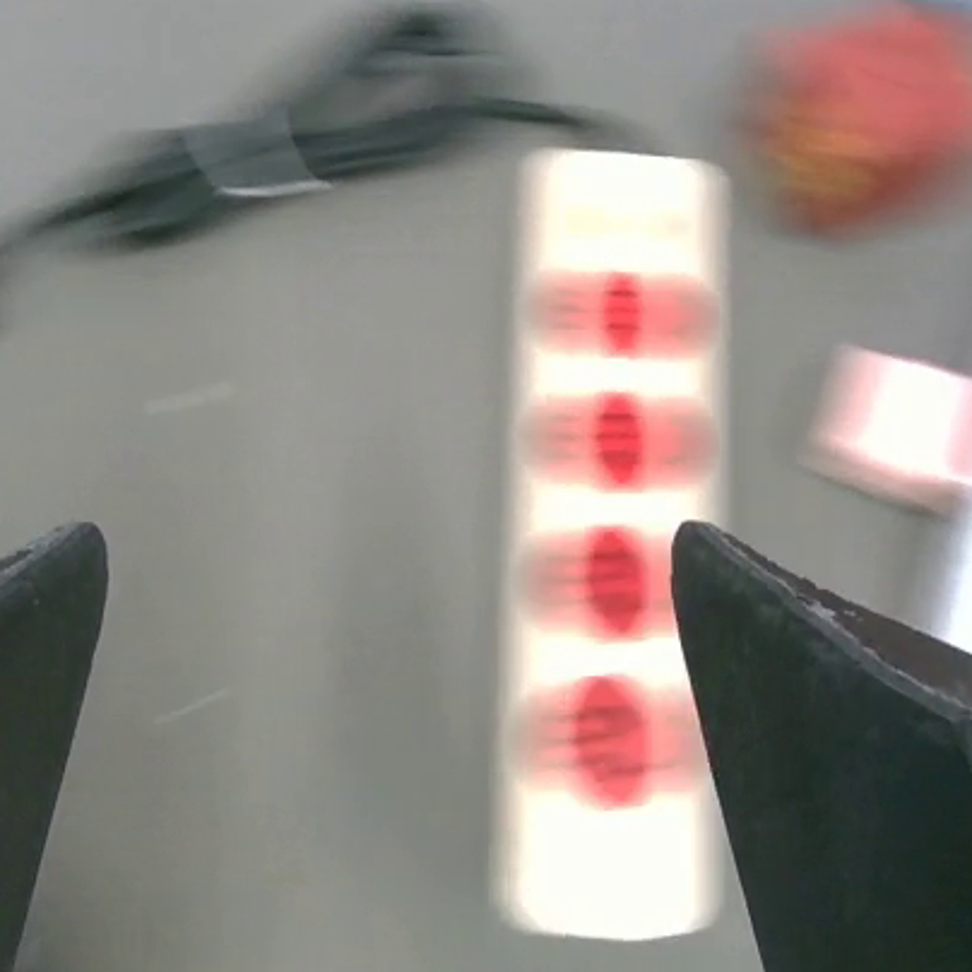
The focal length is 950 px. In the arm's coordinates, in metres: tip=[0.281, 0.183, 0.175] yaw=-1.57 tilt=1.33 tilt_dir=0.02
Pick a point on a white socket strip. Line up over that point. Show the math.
White socket strip: pixel (607, 802)
Going straight down, the gripper lands at: (430, 705)
Error right in the image ≈ 0.048 m
Error up in the image ≈ -0.030 m
Image right, in the arm's axes = (cos(yaw), sin(yaw)) = (cos(-1.57), sin(-1.57)) = (0.001, -1.000)
Image up, in the arm's axes = (-sin(yaw), cos(yaw)) = (1.000, 0.001)
Move = error right × image right + error up × image up = 0.048 × (0.001, -1.000) + (-0.030) × (1.000, 0.001) = (-0.030, -0.048) m
New position = tip + move = (0.281, 0.183) + (-0.030, -0.048) = (0.251, 0.135) m
Length of the move = √((-0.030)² + (-0.048)²) = 0.057 m
Lined up already (within 0.02 m)? 0.057 ≥ 0.02, so no
